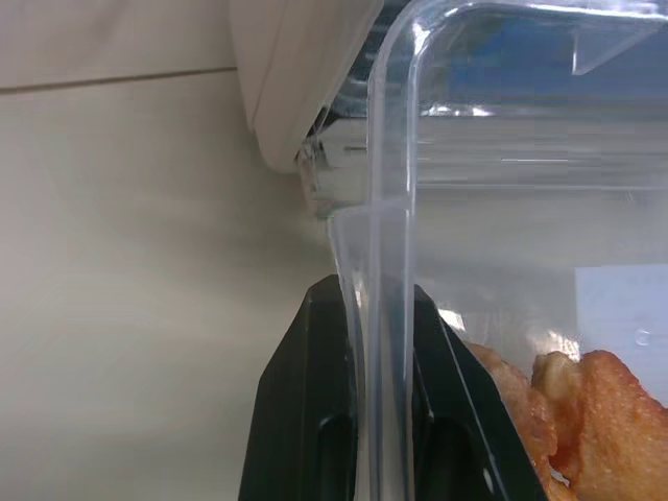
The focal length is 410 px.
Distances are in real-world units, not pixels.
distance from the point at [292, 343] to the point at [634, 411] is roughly 12 centimeters
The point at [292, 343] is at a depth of 7 centimeters.
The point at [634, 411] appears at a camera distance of 12 centimeters.
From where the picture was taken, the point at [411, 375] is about 7 centimeters away.
